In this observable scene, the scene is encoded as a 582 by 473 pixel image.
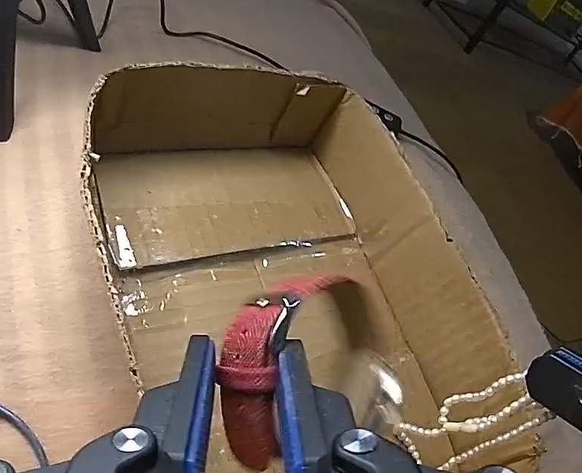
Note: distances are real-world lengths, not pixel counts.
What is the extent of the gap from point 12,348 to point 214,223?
127 millimetres

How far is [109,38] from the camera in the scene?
1.068 feet

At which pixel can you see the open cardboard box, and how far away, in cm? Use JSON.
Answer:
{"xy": [199, 85], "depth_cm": 24.3}

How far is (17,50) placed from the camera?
279 mm

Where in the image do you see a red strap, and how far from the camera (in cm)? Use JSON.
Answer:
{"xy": [244, 362], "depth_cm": 11.2}

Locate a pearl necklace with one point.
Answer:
[463,426]

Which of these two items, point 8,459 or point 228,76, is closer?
point 8,459

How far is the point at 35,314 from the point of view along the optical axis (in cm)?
19.1

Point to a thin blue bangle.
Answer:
(19, 422)

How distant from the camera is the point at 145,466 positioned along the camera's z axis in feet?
0.24

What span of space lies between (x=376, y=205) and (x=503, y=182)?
3.266ft

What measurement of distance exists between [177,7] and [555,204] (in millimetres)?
1206

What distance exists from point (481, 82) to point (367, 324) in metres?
1.48

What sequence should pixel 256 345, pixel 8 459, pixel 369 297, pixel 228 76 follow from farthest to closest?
1. pixel 369 297
2. pixel 228 76
3. pixel 8 459
4. pixel 256 345

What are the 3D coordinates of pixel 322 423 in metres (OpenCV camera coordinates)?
(0.007, 0.037, 0.087)

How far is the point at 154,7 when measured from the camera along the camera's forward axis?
37.1cm

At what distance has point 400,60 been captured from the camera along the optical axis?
1.28 meters

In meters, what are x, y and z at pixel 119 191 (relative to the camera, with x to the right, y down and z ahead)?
(-0.093, -0.025, 0.239)

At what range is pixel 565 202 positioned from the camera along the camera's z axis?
124.4cm

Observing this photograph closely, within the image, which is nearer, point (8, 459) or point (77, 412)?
point (8, 459)

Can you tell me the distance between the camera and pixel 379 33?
1341mm
